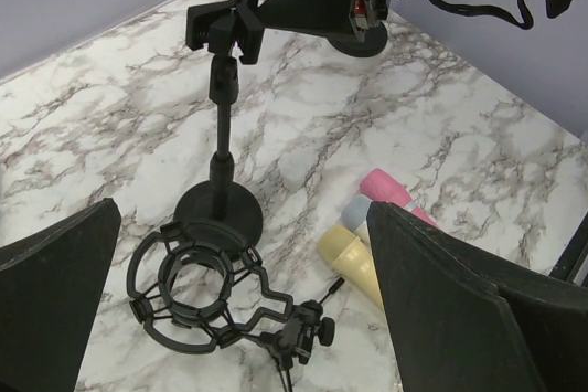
How much lateral travel brings the tool tip in line with the black shock mount at (193, 287)? Reply in plain English. -> About 74 millimeters left.
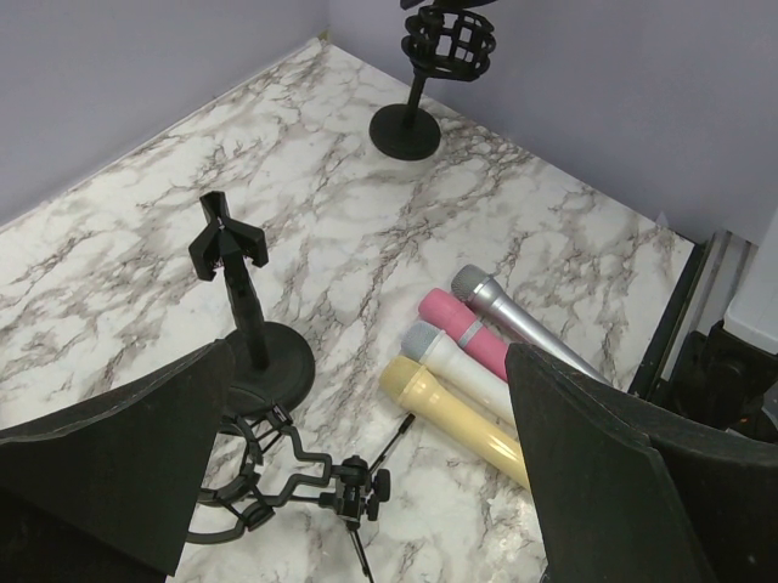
How much lateral travel brings the tool tip in line with the clip stand at (243, 304)? Reply in plain English. -> About 111 millimeters left.
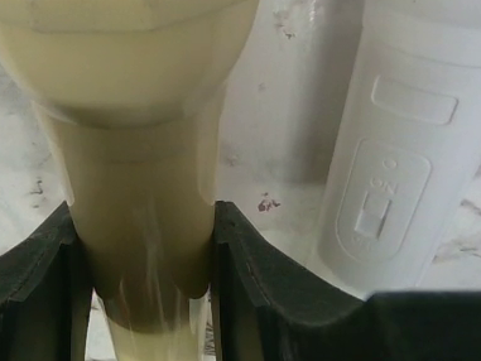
How much lateral travel brings the tool tip in line with the white microphone at (423, 133)? Reply in plain English. -> About 61 millimeters right.
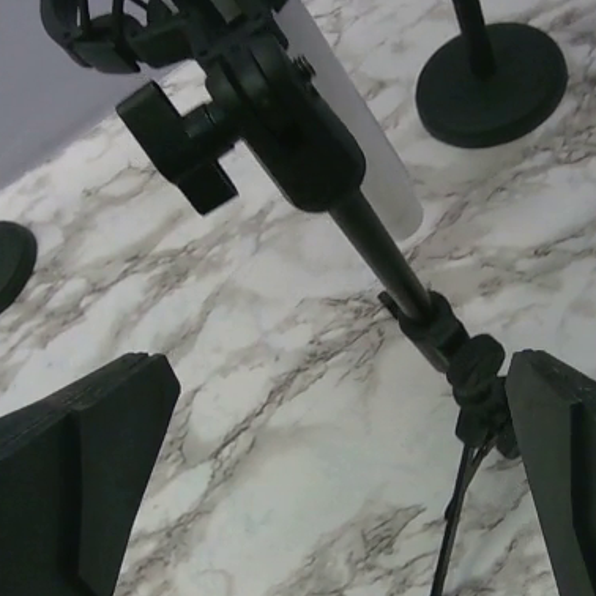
How much lateral travel brings the tool tip in line with the tripod at (387, 273)? Reply in plain English. -> About 15 millimeters right.
